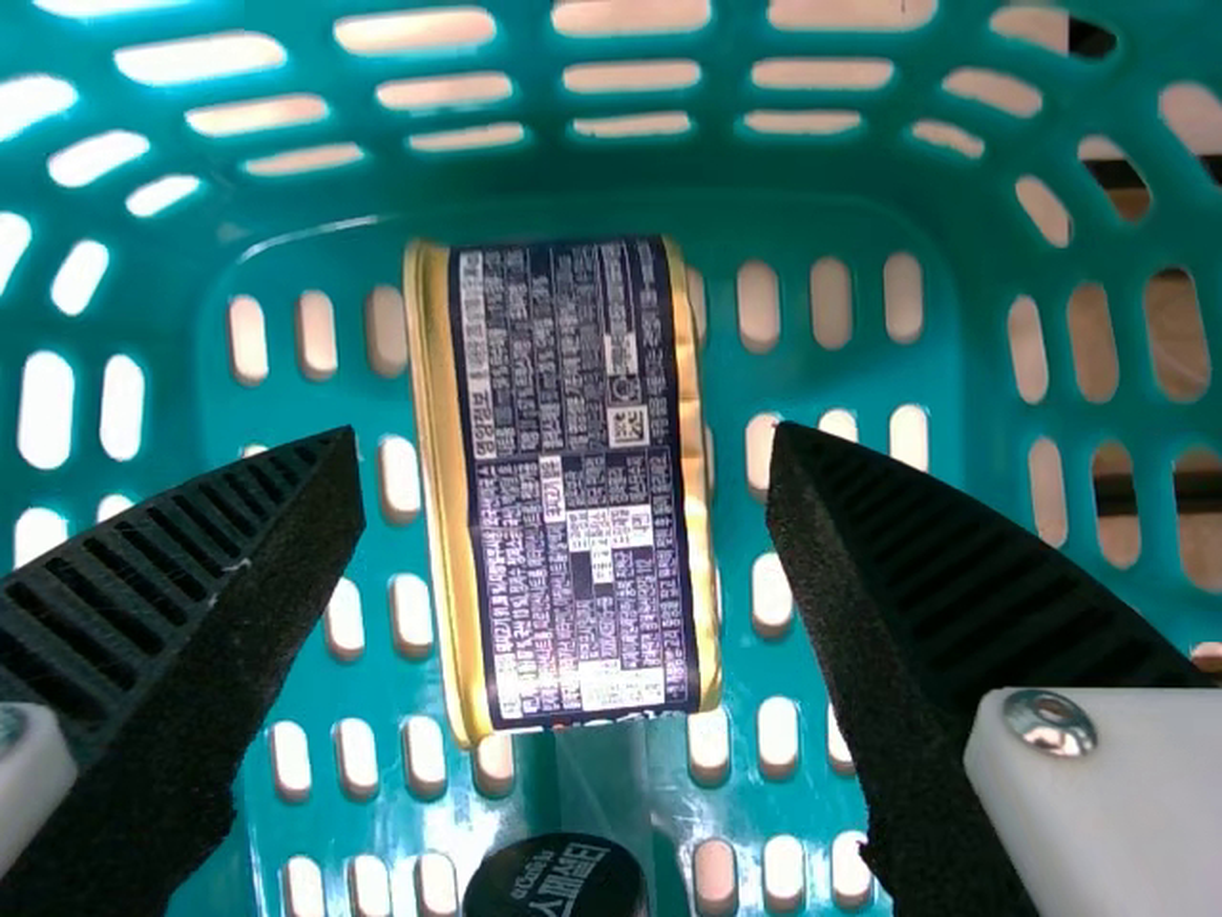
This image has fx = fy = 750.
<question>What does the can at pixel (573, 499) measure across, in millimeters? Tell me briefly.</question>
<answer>For the can at pixel (573, 499), the width is 55 mm.</answer>
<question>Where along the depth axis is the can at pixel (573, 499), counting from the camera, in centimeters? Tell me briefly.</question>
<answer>The estimated depth of the can at pixel (573, 499) from the camera is 14.1 cm.</answer>
